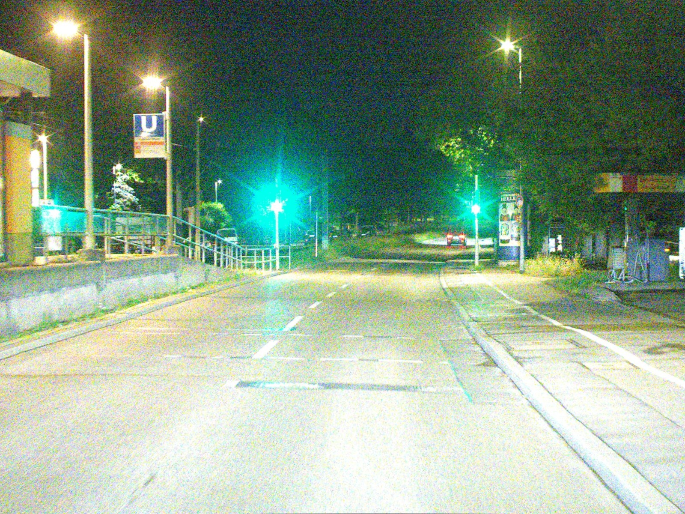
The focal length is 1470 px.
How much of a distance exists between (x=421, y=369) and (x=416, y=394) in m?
2.63

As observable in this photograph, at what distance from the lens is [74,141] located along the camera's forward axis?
7014cm

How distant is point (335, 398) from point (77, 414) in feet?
8.34

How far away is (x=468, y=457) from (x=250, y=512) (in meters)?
2.63

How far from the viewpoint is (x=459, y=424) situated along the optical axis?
12.2 meters

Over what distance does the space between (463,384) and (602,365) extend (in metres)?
1.80

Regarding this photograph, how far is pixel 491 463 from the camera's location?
1015 cm

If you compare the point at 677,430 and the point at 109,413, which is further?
the point at 109,413

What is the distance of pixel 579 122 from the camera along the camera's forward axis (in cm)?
3445

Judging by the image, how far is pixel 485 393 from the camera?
47.7 ft

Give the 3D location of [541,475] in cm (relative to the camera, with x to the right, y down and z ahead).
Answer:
(133, 144, 974)

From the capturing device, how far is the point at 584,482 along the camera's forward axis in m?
9.32

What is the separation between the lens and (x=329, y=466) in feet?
31.7

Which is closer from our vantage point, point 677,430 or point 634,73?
point 677,430

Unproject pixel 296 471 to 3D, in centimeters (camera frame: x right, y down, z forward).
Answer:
(-31, 140, 969)

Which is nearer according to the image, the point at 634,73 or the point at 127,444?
the point at 127,444

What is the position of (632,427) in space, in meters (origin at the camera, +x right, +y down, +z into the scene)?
(2.20, 1.28, 11.09)

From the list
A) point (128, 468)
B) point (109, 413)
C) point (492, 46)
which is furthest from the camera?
point (492, 46)

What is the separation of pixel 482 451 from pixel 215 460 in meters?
2.12

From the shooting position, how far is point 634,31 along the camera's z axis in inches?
1394

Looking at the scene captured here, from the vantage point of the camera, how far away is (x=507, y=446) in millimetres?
10880

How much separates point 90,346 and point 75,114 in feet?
173

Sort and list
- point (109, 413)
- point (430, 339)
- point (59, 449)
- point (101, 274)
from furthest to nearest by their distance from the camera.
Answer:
point (101, 274) → point (430, 339) → point (109, 413) → point (59, 449)
